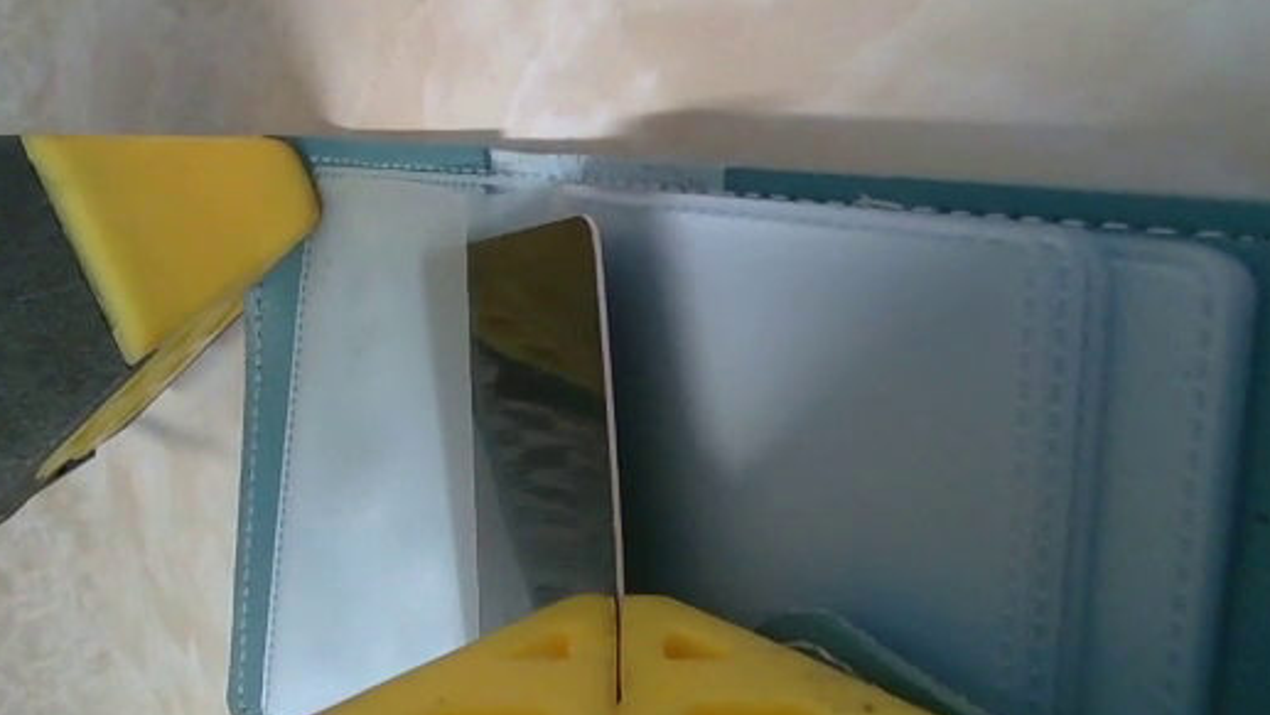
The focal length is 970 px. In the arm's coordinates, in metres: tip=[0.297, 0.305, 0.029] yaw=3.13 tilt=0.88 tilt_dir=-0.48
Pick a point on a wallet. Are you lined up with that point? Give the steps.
Wallet: pixel (1040, 445)
Going straight down, the gripper lands at: (719, 605)
Gap right in the image: about 0.033 m
Gap up in the image: about 0.023 m
Image right, in the arm's axes = (cos(yaw), sin(yaw)) = (cos(3.13), sin(3.13)) = (-1.000, 0.012)
Image up, in the arm's axes = (-sin(yaw), cos(yaw)) = (-0.012, -1.000)
Move = gap right * image right + gap up * image up = 0.033 * (-1.000, 0.012) + 0.023 * (-0.012, -1.000) = (-0.033, -0.023) m
New position = tip + move = (0.297, 0.305) + (-0.033, -0.023) = (0.264, 0.282) m
Distance to move = sqrt((-0.033)^2 + (-0.023)^2) = 0.040 m
Lined up (within 0.02 m)? 0.040 >= 0.02, so no
